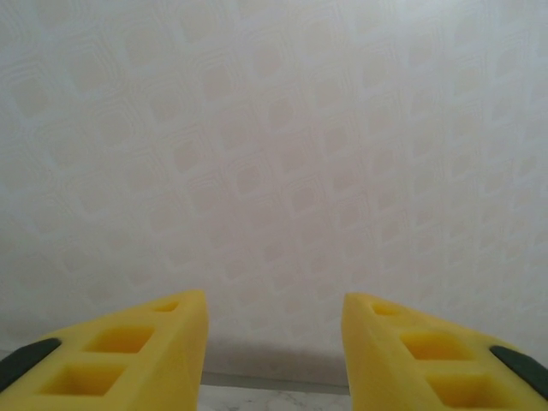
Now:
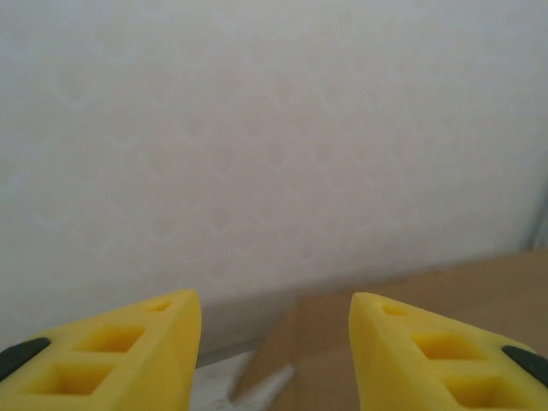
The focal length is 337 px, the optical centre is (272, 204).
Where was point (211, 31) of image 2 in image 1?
[346, 90]
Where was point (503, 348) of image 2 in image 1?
on the gripper
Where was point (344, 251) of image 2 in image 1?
hidden
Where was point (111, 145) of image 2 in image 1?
[216, 151]
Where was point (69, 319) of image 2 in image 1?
[98, 286]
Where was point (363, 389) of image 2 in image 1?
on the gripper
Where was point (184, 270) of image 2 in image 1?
[217, 285]
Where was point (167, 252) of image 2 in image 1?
[212, 262]
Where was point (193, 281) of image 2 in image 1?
[219, 298]
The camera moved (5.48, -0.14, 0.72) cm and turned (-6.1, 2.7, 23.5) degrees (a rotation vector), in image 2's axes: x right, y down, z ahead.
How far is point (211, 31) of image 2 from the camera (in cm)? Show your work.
Same point in image 1: (346, 90)
Lens distortion: small
Corrected for the turn = (346, 90) rotated by (6.1, -2.7, -23.5) degrees = (272, 32)
Parallax in x = 272 - 211 = 61 px
Pixels from centre = 272 - 272 = 0 px
Depth = (focal length * move right - pixels from centre * move ahead) / parallax = (337 * 5.48 - 0 * 0.72) / 61 = (1846.76 - 0) / 61 = 1846.76 / 61 = 30.3 cm
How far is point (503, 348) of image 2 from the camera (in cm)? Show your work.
Same point in image 1: it moves with the camera, so can't triangulate
Estimated depth ~ 6.3 cm
